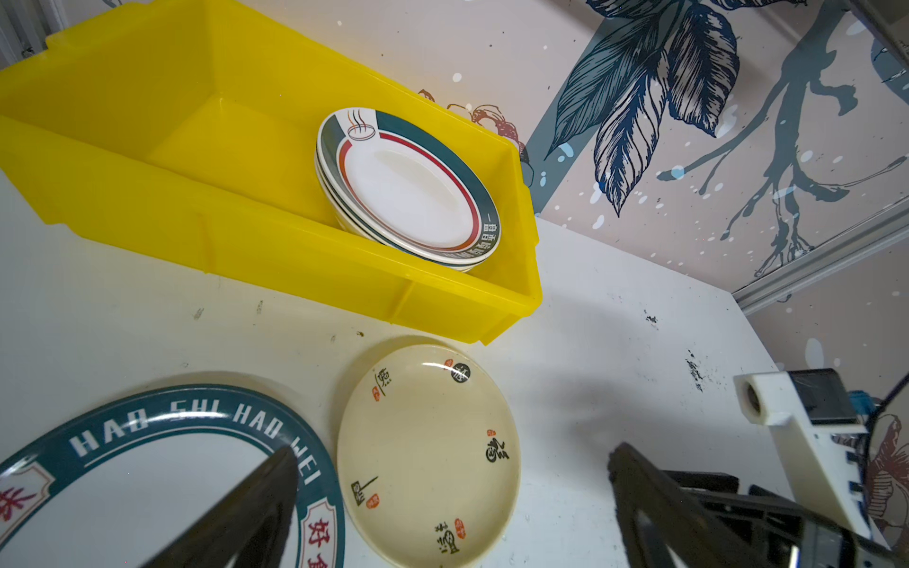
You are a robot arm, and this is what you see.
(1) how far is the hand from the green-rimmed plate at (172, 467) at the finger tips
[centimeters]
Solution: It measures 19.6 centimeters.
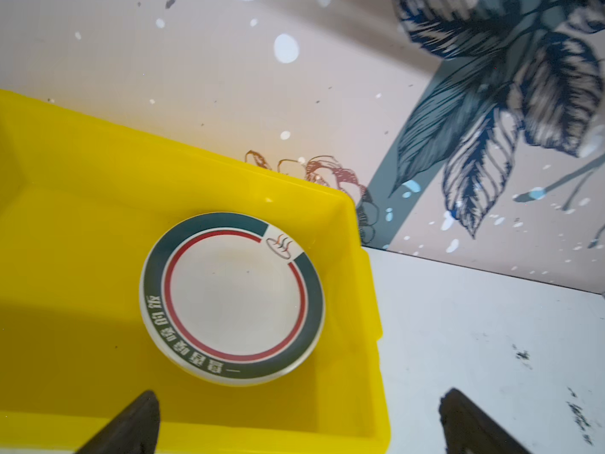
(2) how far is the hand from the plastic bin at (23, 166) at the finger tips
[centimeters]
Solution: It measures 36.9 centimeters.
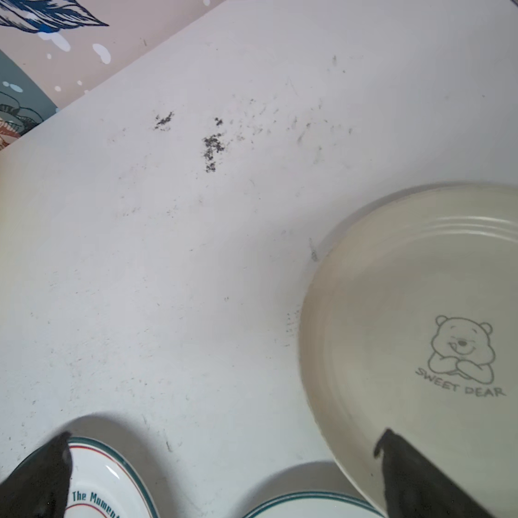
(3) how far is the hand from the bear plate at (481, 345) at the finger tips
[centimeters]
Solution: It measures 19.2 centimeters.
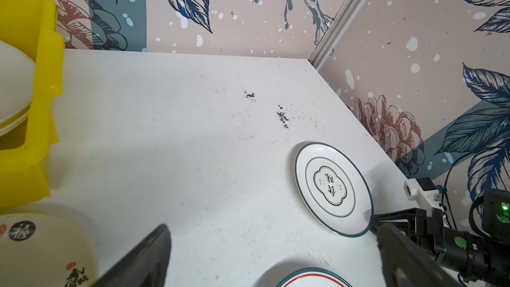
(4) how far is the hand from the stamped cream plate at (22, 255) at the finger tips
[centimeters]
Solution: It measures 26.4 centimeters.
